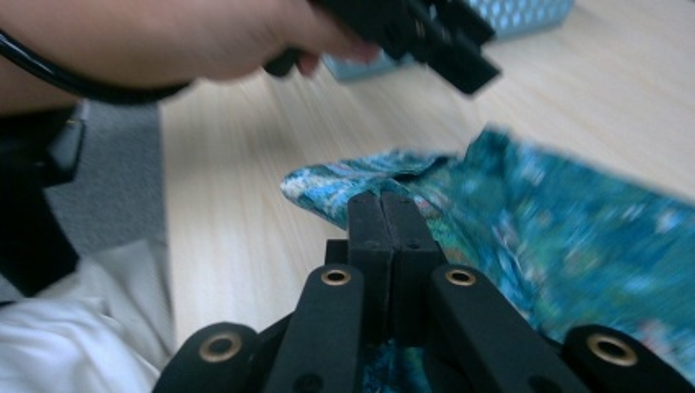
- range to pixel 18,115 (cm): 23
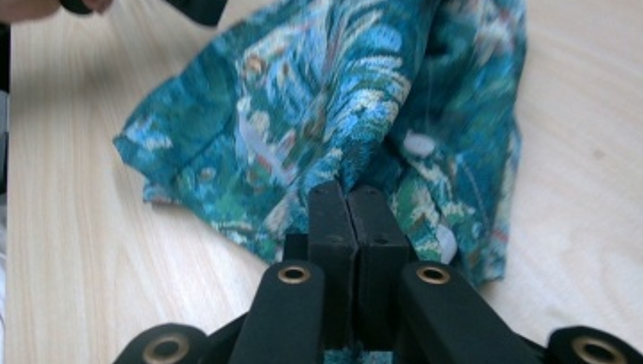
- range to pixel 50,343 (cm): 18
